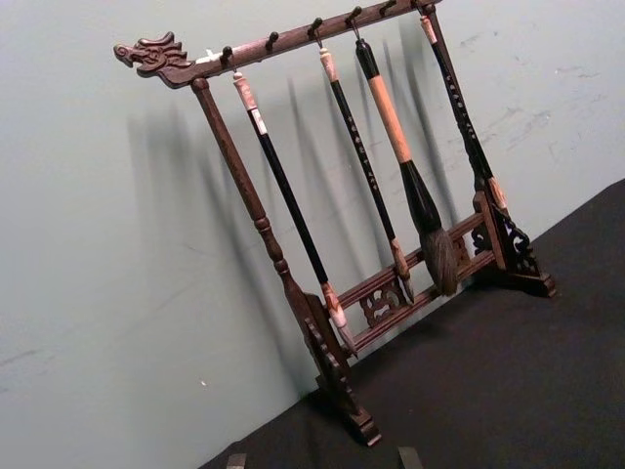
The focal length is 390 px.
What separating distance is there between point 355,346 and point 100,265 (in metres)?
0.235

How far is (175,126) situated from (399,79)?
0.745 ft

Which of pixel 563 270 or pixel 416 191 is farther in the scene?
pixel 563 270

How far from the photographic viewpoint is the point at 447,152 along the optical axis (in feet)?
1.404

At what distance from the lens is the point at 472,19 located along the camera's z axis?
40.8 cm

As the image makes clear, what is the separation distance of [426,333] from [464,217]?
149 millimetres

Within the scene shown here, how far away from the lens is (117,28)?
31.3 cm

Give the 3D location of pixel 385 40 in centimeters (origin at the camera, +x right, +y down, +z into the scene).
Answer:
(7.1, -18.8, 38.2)

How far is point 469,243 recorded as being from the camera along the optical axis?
41.7cm

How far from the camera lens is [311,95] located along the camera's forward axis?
1.221 feet

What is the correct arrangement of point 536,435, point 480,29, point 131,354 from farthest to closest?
1. point 480,29
2. point 131,354
3. point 536,435

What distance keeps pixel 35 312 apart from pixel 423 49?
445 millimetres

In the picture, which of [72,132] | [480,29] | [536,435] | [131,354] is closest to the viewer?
[536,435]

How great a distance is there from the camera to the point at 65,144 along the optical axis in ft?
1.037

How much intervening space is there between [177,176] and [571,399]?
1.199ft

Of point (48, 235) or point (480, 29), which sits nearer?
point (48, 235)

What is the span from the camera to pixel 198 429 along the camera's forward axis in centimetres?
39.2

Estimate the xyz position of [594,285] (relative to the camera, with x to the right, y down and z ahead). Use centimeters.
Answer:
(27.0, 5.5, 36.8)

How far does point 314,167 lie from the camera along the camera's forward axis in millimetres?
385

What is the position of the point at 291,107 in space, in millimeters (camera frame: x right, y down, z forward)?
(-22, -115, 368)

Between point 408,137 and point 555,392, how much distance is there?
0.869 ft

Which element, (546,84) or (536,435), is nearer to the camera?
(536,435)

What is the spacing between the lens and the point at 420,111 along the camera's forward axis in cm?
40.8
